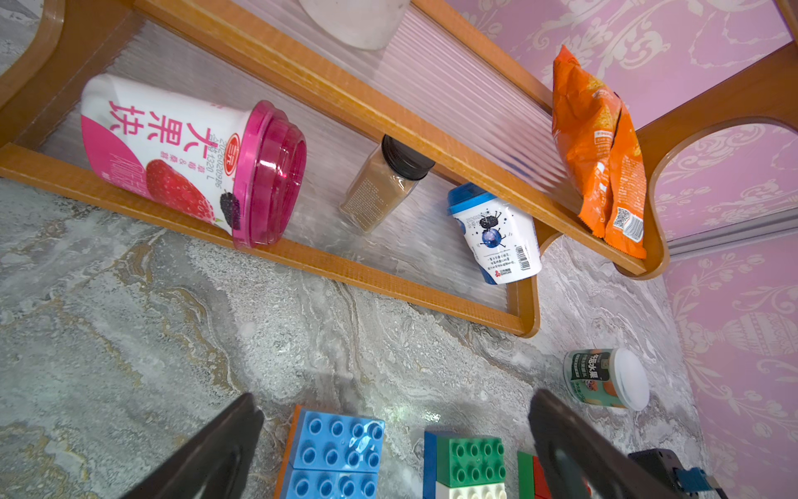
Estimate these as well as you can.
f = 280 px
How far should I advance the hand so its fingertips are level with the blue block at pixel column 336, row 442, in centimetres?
5.6 centimetres.
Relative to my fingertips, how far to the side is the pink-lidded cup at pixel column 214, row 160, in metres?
0.109 metres to the left.
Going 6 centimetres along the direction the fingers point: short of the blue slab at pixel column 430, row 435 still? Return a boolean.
True
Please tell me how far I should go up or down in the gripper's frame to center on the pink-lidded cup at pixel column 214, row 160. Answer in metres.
0.055 metres up.
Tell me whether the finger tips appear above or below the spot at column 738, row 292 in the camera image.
Below.
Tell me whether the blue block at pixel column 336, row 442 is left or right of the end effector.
Left.
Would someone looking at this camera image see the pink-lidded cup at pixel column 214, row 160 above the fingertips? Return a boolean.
True.
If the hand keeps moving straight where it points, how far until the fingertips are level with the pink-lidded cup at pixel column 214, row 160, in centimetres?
10.9 centimetres.
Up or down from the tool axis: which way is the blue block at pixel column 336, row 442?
Down.
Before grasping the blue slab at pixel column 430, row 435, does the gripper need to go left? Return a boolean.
False
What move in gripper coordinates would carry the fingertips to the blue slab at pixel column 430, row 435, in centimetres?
3.3 centimetres to the right, 18.2 centimetres down, 9.8 centimetres forward.
